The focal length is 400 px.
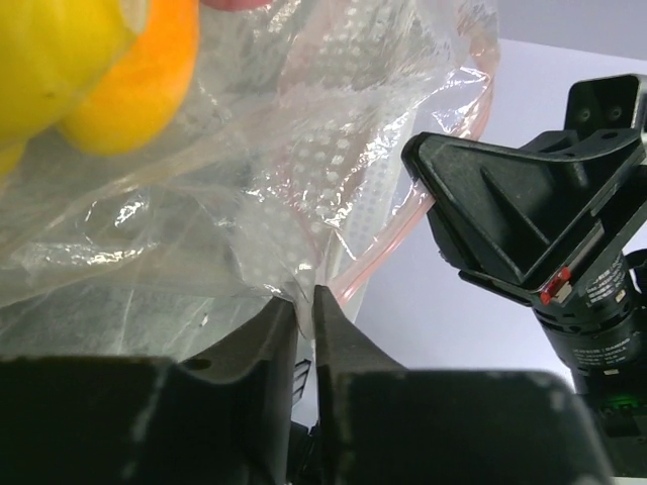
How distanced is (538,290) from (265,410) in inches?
6.03

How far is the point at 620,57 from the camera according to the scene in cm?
71.9

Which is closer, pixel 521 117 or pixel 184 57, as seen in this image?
pixel 184 57

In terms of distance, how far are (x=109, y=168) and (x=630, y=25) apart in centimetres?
84.7

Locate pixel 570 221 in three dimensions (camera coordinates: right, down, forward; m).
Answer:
(0.117, -0.011, 0.184)

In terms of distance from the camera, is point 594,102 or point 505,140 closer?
point 594,102

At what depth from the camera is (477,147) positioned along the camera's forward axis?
0.170 metres

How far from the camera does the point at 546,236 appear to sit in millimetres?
183

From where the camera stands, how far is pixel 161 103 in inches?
4.49

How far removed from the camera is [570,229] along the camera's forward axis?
18.4 centimetres

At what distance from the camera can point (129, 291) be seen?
19.8 cm

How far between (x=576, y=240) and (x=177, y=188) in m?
0.196

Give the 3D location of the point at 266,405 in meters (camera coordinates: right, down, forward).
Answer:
(-0.009, 0.026, 0.064)

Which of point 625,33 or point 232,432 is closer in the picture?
point 232,432

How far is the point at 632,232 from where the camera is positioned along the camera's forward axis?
18.9 cm

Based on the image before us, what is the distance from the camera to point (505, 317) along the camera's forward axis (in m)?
0.689

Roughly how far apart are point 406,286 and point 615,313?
0.515 meters

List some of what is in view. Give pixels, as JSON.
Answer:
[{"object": "pink strip", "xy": [389, 248]}]
